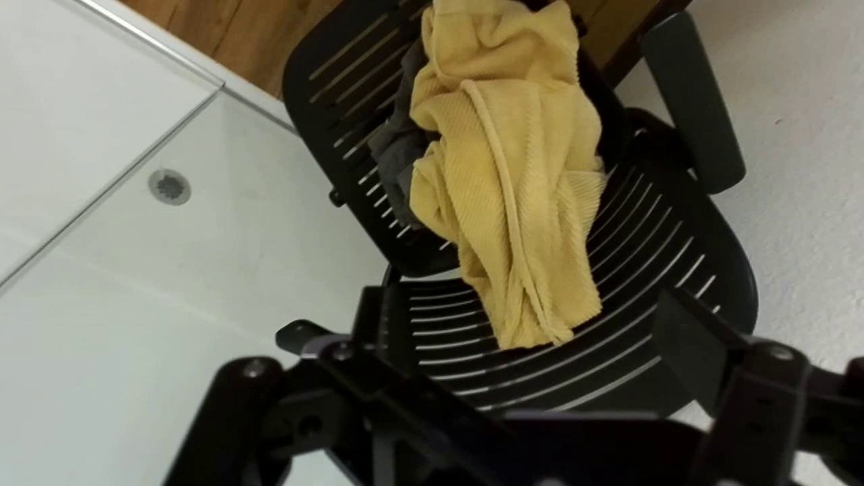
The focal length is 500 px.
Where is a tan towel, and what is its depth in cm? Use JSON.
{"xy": [520, 176], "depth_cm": 62.9}
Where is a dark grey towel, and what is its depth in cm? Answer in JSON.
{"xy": [397, 152], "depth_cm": 80.0}
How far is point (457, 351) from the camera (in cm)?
76.0
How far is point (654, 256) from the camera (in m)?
0.640
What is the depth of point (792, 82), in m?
0.748
